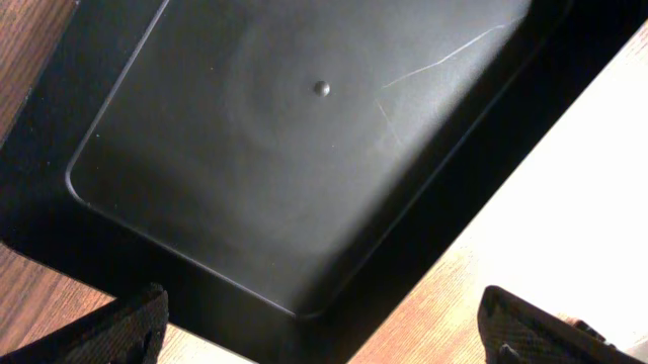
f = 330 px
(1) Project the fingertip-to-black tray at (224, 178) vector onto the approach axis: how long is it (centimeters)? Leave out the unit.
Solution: 9.4
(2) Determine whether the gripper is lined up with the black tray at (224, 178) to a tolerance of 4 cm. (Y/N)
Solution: N
